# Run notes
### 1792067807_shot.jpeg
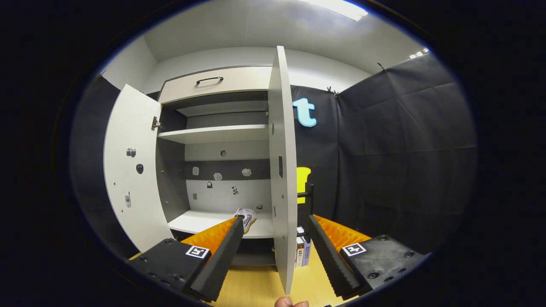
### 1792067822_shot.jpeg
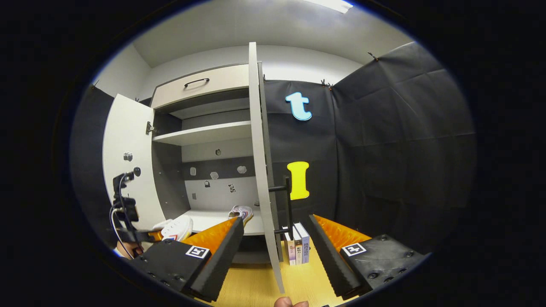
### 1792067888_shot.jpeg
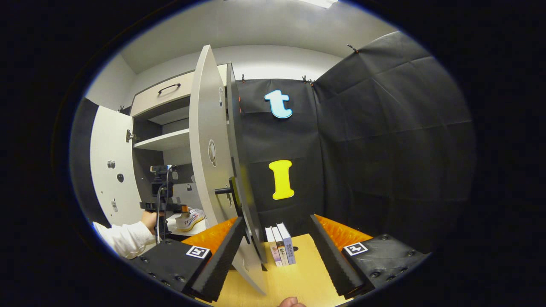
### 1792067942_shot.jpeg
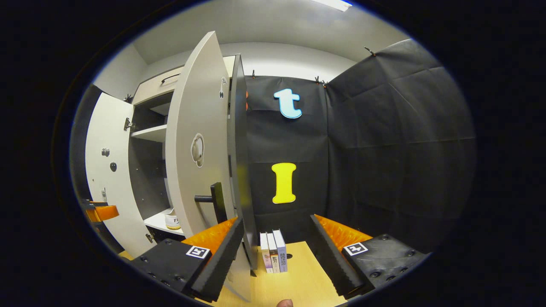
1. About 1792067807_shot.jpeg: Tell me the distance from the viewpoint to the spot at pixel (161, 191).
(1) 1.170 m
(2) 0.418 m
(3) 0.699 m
(2)
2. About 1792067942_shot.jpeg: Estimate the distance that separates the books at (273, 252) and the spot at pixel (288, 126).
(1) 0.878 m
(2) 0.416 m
(1)
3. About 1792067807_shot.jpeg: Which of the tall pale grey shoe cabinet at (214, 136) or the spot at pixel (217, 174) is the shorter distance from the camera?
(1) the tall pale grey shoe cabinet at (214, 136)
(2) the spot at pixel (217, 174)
(1)
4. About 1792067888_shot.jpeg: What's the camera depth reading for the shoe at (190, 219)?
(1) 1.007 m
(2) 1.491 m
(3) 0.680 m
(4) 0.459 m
(4)
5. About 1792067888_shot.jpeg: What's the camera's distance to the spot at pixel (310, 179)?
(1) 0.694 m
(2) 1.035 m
(2)
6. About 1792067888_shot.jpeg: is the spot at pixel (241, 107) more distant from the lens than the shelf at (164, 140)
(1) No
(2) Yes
(2)
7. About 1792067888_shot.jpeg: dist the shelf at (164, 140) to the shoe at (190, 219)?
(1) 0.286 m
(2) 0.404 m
(2)
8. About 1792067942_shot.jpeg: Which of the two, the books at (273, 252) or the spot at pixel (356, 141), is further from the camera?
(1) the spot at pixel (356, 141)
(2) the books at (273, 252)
(1)
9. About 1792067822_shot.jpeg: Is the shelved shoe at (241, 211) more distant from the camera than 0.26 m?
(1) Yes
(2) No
(1)
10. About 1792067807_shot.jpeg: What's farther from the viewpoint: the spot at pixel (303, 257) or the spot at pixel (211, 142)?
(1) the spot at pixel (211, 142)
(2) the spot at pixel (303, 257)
(1)
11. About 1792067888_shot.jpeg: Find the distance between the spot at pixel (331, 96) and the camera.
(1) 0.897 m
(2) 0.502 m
(1)
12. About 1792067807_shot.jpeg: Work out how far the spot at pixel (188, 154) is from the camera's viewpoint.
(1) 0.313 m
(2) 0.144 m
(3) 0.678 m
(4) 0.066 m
(3)
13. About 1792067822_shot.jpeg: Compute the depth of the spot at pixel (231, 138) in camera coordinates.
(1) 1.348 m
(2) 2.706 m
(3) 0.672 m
(3)
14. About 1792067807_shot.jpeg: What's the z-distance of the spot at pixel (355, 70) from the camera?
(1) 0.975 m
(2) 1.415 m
(2)
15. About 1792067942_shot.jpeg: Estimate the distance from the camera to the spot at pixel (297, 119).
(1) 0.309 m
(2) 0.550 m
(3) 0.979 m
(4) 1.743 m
(3)
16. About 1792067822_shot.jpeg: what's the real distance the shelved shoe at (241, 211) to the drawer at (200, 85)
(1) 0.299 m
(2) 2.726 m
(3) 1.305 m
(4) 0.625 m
(4)
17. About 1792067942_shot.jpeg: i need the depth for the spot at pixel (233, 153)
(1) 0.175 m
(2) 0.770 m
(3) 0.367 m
(3)
